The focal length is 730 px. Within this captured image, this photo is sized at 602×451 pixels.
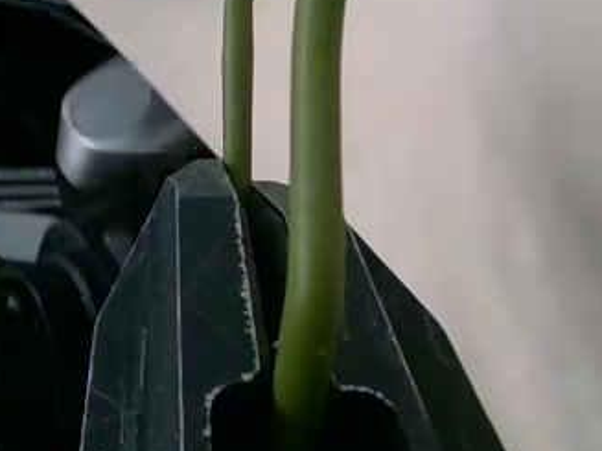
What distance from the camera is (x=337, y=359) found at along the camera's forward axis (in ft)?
0.206

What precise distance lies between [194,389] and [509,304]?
4.69 inches

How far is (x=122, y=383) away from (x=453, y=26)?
126mm

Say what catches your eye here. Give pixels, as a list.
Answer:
- wire [315,76]

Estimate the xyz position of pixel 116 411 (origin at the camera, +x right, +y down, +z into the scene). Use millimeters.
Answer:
(-15, 16, 62)

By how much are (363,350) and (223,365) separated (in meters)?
0.012

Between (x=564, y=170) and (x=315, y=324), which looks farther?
(x=564, y=170)

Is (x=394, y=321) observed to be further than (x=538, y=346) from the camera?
No

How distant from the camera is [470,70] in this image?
16.3cm

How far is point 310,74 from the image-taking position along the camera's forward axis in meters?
0.059

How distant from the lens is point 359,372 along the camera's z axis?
0.062 m

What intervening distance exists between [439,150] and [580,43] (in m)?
0.036

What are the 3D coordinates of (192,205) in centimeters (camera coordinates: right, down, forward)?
(-1.1, -0.2, 7.5)

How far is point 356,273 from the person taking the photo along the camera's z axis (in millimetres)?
71

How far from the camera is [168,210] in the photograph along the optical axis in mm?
76

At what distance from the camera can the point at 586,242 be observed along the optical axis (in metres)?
0.154

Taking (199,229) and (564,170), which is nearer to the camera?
(199,229)

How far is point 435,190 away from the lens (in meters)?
0.170
